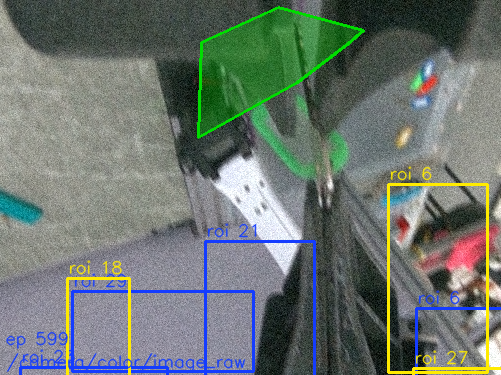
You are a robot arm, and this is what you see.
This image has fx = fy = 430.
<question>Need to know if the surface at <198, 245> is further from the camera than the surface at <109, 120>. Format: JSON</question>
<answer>{"result": true}</answer>
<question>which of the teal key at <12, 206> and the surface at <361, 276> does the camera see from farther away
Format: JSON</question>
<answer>{"result": "teal key at <12, 206>"}</answer>
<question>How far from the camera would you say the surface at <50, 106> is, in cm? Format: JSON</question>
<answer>{"result_cm": 55.3}</answer>
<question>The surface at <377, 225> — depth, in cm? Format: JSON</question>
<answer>{"result_cm": 77.1}</answer>
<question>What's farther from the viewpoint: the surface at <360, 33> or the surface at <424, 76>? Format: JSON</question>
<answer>{"result": "surface at <424, 76>"}</answer>
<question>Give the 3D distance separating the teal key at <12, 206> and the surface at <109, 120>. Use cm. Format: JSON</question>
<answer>{"result_cm": 18.7}</answer>
